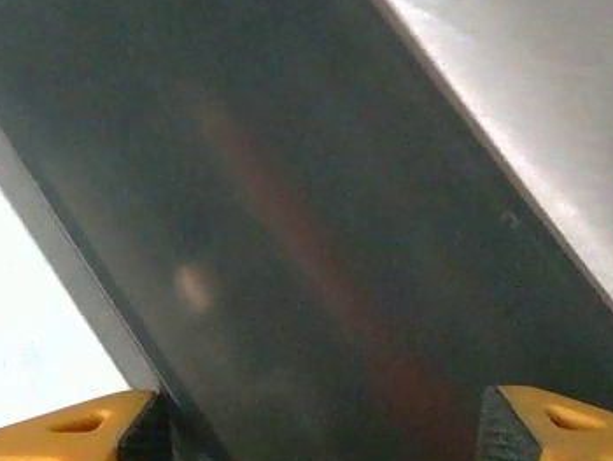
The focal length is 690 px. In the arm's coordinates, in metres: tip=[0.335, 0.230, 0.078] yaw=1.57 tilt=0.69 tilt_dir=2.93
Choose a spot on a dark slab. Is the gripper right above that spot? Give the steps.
Dark slab: at (291, 193)
Going straight down, the gripper lands at: (326, 420)
Offset right in the image: about -0.005 m
Offset up in the image: about 0.032 m
Image right, in the arm's axes = (cos(yaw), sin(yaw)) = (cos(1.57), sin(1.57)) = (0.001, 1.000)
Image up, in the arm's axes = (-sin(yaw), cos(yaw)) = (-1.000, 0.001)
Move = offset right * image right + offset up * image up = -0.005 * (0.001, 1.000) + 0.032 * (-1.000, 0.001) = (-0.032, -0.005) m
Goal = tip + move = (0.335, 0.230) + (-0.032, -0.005) = (0.303, 0.225) m
Length of the move = sqrt((-0.032)^2 + (-0.005)^2) = 0.032 m
Lined up (within 0.02 m)? 0.032 >= 0.02, so no
